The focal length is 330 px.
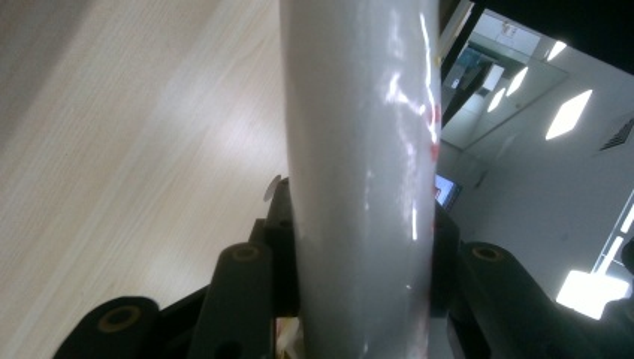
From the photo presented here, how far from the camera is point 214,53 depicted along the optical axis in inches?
8.90

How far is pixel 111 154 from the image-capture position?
18.5cm

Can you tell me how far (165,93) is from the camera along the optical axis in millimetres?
201

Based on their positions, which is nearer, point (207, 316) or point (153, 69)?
point (207, 316)

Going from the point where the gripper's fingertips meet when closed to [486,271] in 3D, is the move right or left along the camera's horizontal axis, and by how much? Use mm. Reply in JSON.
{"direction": "right", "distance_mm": 27}

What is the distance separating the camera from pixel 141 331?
0.056 m

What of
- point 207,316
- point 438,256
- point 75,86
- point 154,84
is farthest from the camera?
point 154,84

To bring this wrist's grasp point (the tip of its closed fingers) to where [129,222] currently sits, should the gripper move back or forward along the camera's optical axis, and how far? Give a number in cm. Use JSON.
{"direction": "forward", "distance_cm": 11.5}

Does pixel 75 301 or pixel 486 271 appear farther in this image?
pixel 75 301

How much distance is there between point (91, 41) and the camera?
0.485 feet

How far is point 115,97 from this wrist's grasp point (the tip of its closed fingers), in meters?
0.139

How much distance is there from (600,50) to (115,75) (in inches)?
37.16

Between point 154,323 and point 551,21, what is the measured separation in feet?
3.137

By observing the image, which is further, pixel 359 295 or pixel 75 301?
pixel 75 301

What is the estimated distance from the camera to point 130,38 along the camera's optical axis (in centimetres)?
16.5

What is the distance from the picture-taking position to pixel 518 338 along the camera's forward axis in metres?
0.052

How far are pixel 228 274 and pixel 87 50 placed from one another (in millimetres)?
142

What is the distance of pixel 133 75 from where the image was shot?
0.577 ft

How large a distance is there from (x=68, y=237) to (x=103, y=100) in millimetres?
82

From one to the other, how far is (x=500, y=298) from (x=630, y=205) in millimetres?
3308

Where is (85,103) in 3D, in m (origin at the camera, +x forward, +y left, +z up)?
(0.157, 0.112, 0.037)

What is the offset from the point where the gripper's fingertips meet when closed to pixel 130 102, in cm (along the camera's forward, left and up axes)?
(6.9, 11.3, 5.0)

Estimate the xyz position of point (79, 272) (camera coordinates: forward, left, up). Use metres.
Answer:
(0.207, 0.151, -0.060)

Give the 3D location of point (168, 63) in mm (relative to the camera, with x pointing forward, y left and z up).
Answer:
(193, 89, 69)

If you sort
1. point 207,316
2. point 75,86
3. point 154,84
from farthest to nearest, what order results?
point 154,84
point 75,86
point 207,316

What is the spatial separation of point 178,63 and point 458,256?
19.4cm

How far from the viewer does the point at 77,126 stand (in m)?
0.158
